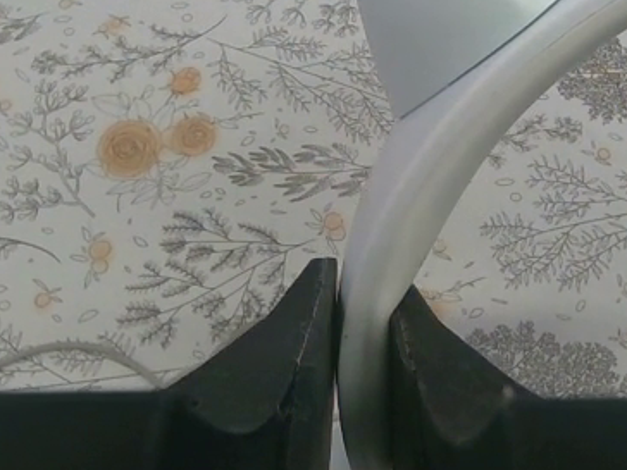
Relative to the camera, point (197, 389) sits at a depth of eight centimetres.
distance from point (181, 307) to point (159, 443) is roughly thirty-seven centimetres
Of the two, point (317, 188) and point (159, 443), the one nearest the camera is point (159, 443).
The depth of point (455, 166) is ten centimetres.
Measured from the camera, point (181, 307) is forty centimetres away.
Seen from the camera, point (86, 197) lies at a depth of forty-two centimetres.
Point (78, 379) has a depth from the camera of thirty-nine centimetres.
